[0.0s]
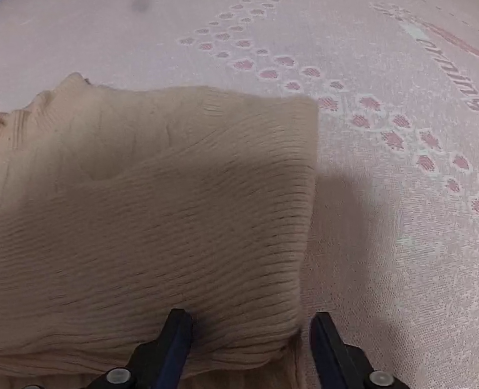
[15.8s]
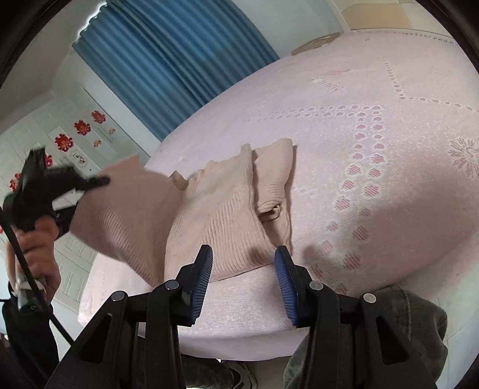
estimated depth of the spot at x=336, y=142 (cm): 24.5
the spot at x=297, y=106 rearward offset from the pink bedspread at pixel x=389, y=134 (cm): 22.1
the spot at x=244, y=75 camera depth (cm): 188.0
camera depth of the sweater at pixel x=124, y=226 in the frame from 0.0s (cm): 13.0
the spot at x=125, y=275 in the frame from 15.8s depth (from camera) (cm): 38.3
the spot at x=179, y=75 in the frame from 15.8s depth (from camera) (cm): 182.5
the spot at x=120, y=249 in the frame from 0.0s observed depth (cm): 12.4
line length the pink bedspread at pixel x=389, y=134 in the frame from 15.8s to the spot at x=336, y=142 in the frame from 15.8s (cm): 8.7
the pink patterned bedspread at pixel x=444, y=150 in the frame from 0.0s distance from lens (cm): 17.8
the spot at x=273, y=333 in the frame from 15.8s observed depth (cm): 12.2
